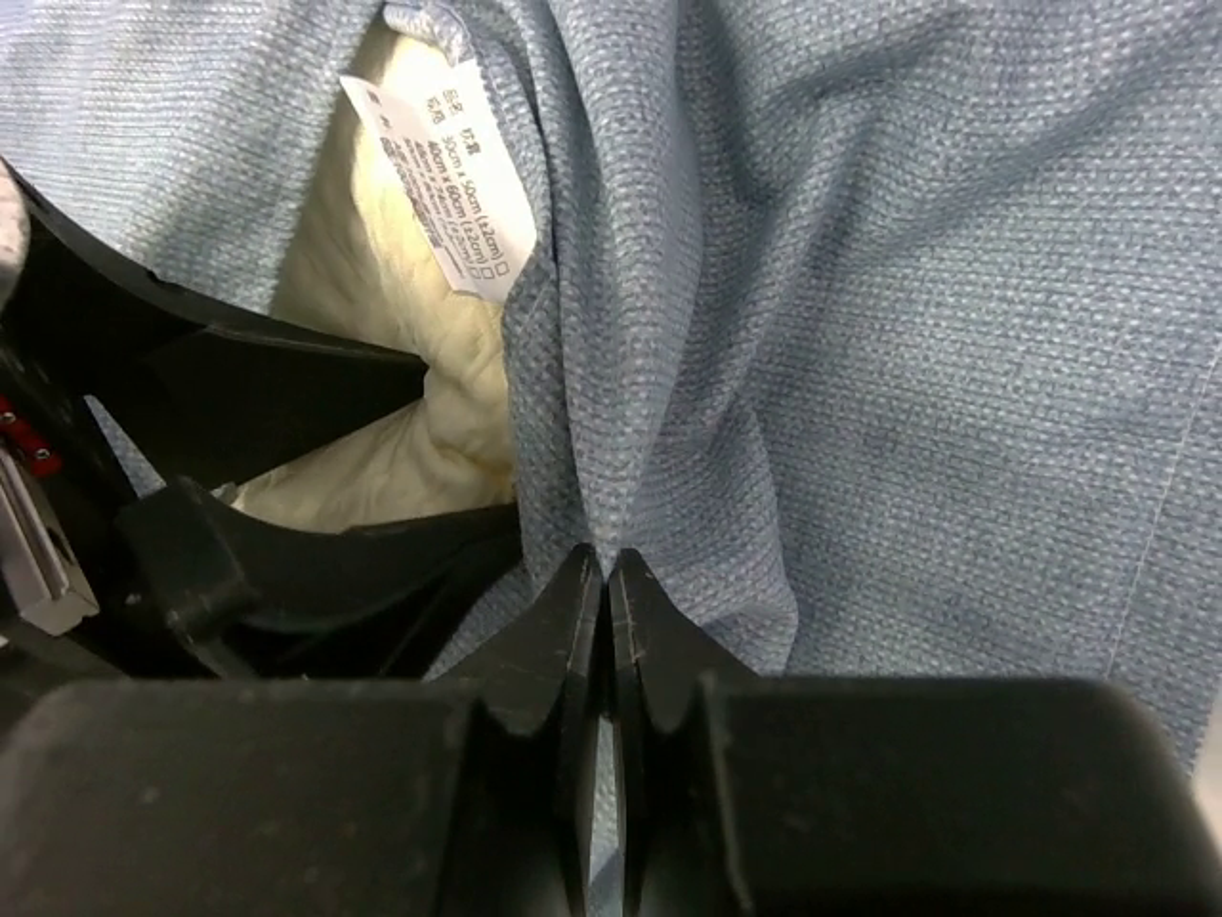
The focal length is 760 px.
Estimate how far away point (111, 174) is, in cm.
21.2
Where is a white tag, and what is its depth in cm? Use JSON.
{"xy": [440, 134], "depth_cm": 16.0}
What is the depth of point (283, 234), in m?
0.197
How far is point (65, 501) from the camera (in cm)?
12.1
